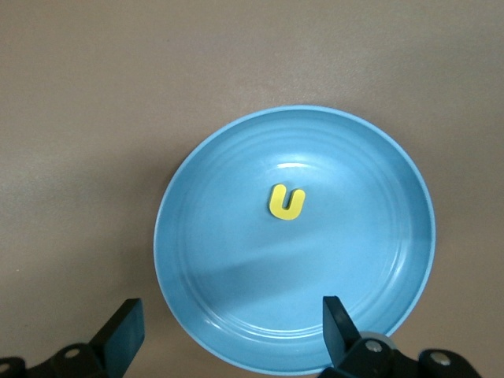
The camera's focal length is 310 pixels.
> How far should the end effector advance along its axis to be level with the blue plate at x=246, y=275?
6.8 cm.
